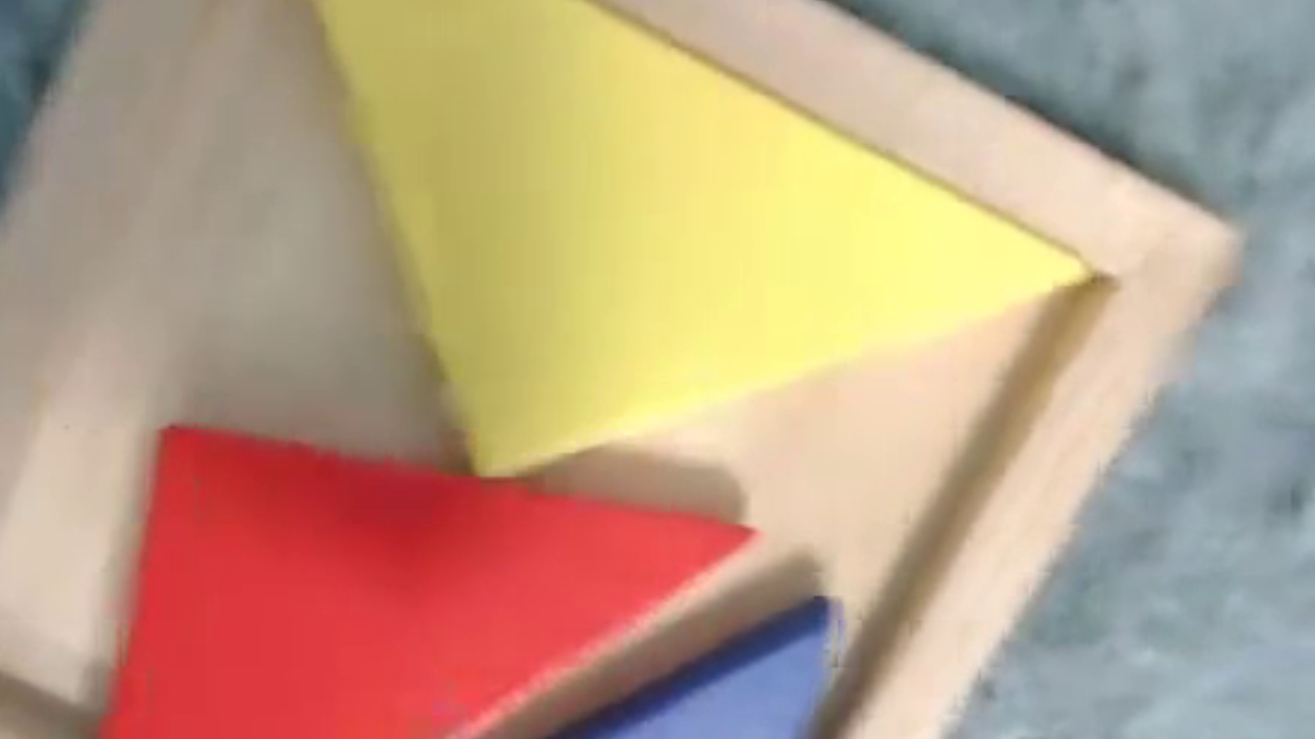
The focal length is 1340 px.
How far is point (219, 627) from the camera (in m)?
0.15
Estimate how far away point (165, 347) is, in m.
0.15
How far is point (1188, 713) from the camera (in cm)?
16.7
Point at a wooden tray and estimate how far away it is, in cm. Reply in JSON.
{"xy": [186, 260], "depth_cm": 15.2}
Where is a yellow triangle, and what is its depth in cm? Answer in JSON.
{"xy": [636, 242], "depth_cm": 14.4}
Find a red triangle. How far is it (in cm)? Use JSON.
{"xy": [344, 615], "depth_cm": 14.9}
